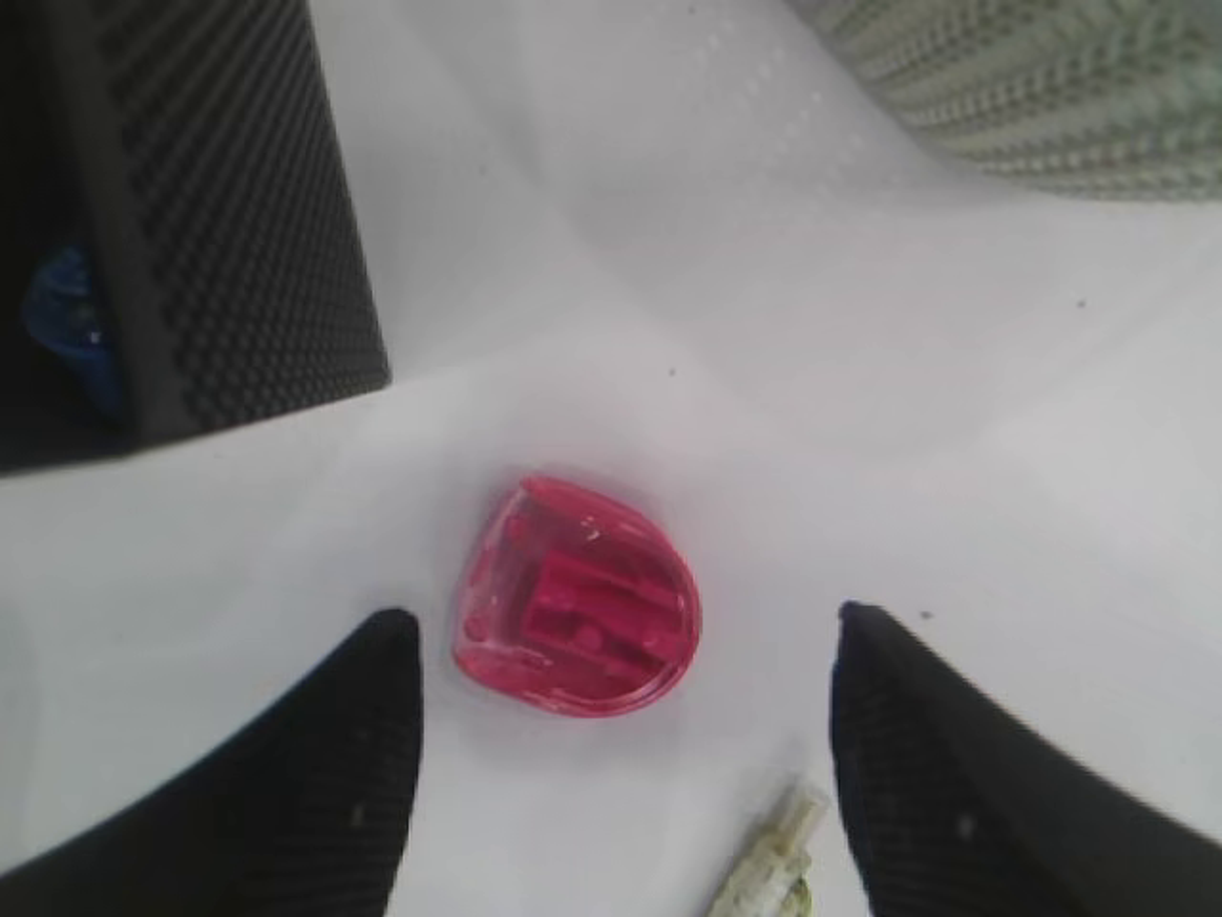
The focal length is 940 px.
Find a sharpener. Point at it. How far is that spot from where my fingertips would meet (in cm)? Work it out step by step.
Where the fingertips would meet: at (629, 675), depth ≈ 12.0 cm
Sharpener: at (575, 623), depth ≈ 15.7 cm
Ahead = object depth - fingertip depth = 15.7 - 12.0 = 3.7 cm
Right of the fingertips ≈ -0.8 cm
Down from the fingertips ≈ 0.1 cm
Distance = sqrt(ahead^2 + right^2 + down^2) = sqrt(3.7^2 + (-0.8)^2 + 0.1^2) = 3.8 cm
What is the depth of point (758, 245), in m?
0.172
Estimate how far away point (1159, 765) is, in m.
0.190
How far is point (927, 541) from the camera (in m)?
0.180
